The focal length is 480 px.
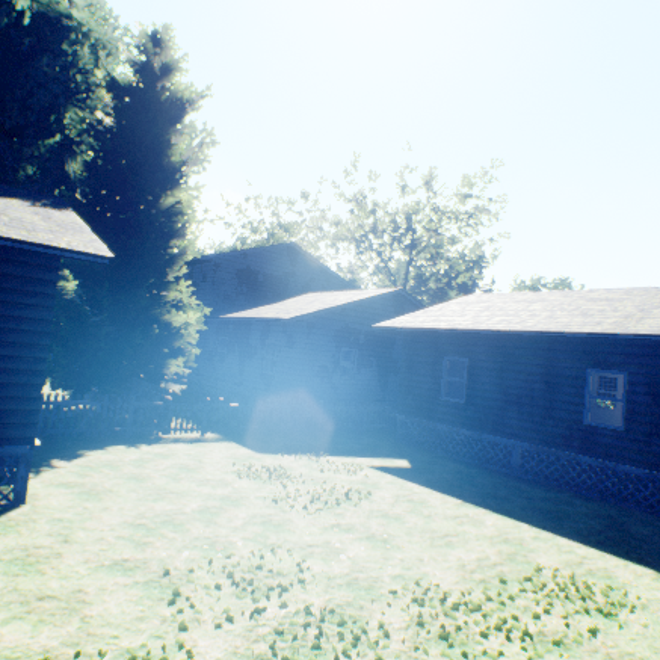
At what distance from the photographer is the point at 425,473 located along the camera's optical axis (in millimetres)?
14554

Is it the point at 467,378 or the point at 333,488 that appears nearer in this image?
the point at 333,488

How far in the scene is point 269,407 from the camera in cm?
1799

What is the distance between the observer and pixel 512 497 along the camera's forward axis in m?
12.9

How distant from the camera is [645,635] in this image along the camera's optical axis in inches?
260

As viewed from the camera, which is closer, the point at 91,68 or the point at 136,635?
the point at 136,635

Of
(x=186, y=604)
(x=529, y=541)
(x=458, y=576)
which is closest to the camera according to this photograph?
(x=186, y=604)

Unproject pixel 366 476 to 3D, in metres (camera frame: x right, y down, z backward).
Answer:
(0.96, 3.98, -13.32)

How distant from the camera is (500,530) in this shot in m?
10.1

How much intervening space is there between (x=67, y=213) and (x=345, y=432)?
44.7 feet

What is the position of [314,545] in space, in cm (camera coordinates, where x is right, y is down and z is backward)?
(-27, 363, -821)

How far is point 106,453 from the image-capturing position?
12.6 m

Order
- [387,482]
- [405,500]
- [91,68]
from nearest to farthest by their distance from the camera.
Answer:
[405,500] → [387,482] → [91,68]

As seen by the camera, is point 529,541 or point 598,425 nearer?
point 529,541

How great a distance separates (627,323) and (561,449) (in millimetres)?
4075

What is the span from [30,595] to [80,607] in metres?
0.68

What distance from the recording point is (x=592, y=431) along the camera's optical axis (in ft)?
45.9

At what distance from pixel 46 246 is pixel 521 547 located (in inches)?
388

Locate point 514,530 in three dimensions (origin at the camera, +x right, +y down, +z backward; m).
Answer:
(3.77, 4.13, -10.23)

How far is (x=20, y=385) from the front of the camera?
827cm

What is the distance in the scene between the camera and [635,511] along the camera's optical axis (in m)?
13.0

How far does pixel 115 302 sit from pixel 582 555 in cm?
1560

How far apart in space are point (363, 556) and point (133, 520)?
13.1ft
